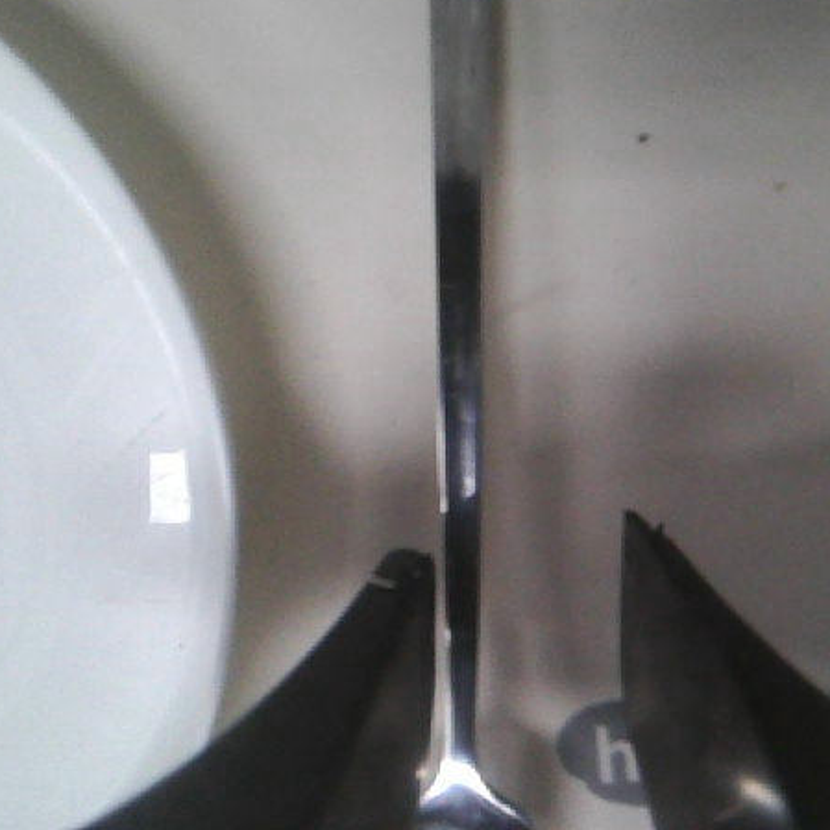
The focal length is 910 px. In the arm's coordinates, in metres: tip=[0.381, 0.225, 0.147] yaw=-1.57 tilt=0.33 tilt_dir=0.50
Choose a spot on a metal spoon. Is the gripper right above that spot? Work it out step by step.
Metal spoon: pixel (457, 801)
Spot straight below the gripper: (566, 551)
Error right in the image ≈ -0.018 m
Error up in the image ≈ -0.041 m
Image right, in the arm's axes = (cos(yaw), sin(yaw)) = (cos(-1.57), sin(-1.57)) = (0.001, -1.000)
Image up, in the arm's axes = (-sin(yaw), cos(yaw)) = (1.000, 0.001)
Move = error right * image right + error up * image up = -0.018 * (0.001, -1.000) + (-0.041) * (1.000, 0.001) = (-0.041, 0.018) m
Goal = tip + move = (0.381, 0.225) + (-0.041, 0.018) = (0.340, 0.243) m
Length of the move = sqrt((-0.041)^2 + 0.018^2) = 0.045 m
Lined up (within 0.02 m)? 0.045 >= 0.02, so no
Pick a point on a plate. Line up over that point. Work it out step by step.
Plate: pixel (84, 507)
Spot straight below the gripper: (566, 551)
Error right in the image ≈ -0.076 m
Error up in the image ≈ 0.009 m
Image right, in the arm's axes = (cos(yaw), sin(yaw)) = (cos(-1.57), sin(-1.57)) = (0.001, -1.000)
Image up, in the arm's axes = (-sin(yaw), cos(yaw)) = (1.000, 0.001)
Move = error right * image right + error up * image up = -0.076 * (0.001, -1.000) + 0.009 * (1.000, 0.001) = (0.009, 0.076) m
Goal = tip + move = (0.381, 0.225) + (0.009, 0.076) = (0.390, 0.301) m
Length of the move = sqrt(0.009^2 + 0.076^2) = 0.077 m
Already lined up (within 0.02 m)? 0.077 >= 0.02, so no
